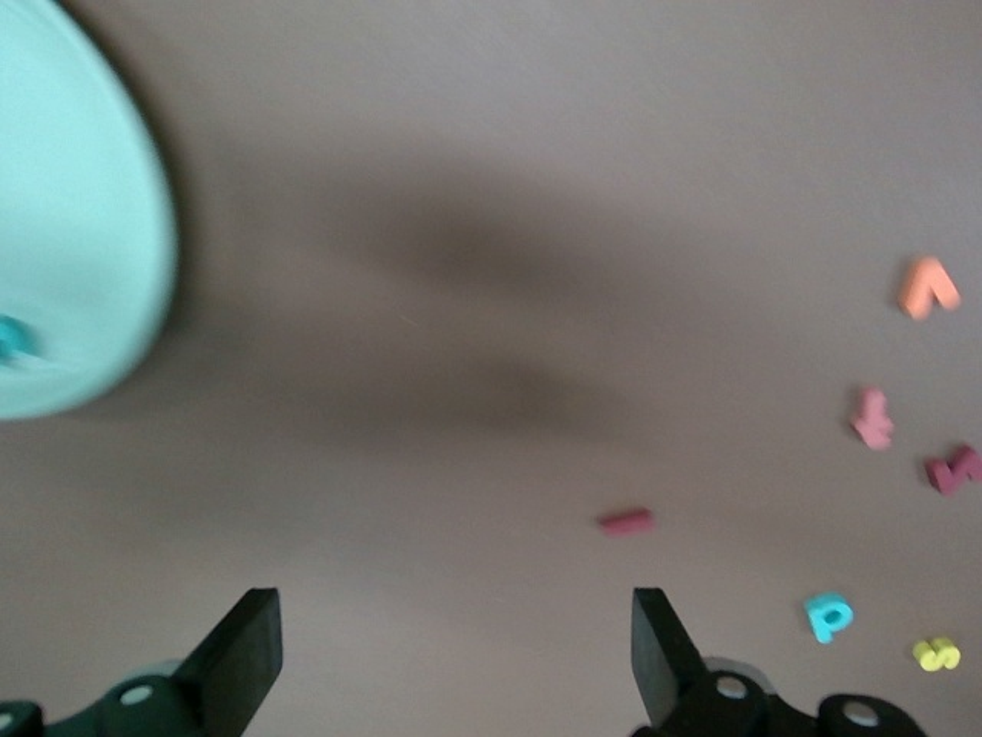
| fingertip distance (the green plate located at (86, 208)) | 0.23 metres |
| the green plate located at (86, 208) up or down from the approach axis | up |
